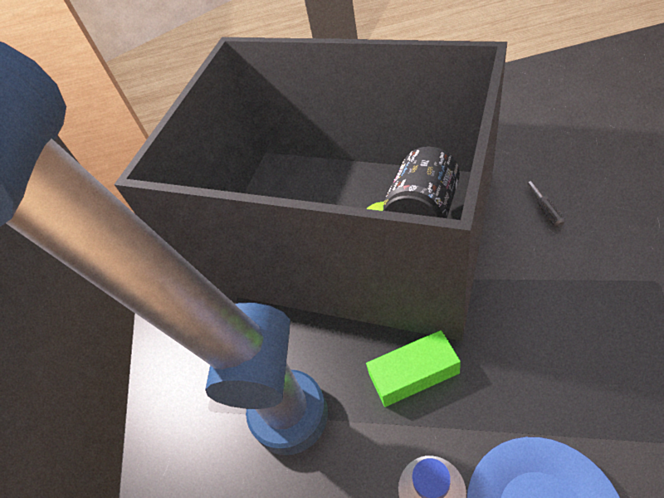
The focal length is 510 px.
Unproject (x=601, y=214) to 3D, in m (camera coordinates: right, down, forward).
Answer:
(0.377, -0.048, 0.712)

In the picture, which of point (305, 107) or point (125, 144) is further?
point (125, 144)

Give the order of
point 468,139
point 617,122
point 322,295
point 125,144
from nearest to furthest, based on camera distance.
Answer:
point 322,295, point 468,139, point 617,122, point 125,144

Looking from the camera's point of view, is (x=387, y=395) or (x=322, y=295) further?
(x=322, y=295)

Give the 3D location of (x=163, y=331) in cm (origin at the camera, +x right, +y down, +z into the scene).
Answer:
(-13.0, 6.4, 39.4)

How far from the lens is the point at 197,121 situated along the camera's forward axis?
2.299ft

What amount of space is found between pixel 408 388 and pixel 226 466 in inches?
9.06

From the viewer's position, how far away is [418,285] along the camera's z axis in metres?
0.560

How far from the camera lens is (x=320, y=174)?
0.850 m

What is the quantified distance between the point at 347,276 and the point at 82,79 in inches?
39.75

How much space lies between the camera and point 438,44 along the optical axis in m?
0.643

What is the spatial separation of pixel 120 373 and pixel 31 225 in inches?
28.70

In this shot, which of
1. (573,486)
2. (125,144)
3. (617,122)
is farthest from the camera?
(125,144)

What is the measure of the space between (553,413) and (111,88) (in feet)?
3.998

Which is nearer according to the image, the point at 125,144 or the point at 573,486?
the point at 573,486

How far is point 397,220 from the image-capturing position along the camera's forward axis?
48.2cm

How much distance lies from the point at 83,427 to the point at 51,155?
641 millimetres

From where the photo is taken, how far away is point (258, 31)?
2488 mm

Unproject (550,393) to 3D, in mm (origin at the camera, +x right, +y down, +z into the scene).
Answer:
(248, 164, 577)

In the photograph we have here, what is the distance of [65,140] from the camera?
4.491 ft

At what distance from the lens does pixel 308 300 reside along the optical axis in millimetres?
673

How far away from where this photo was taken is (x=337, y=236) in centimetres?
53.3

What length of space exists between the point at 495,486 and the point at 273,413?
0.790ft
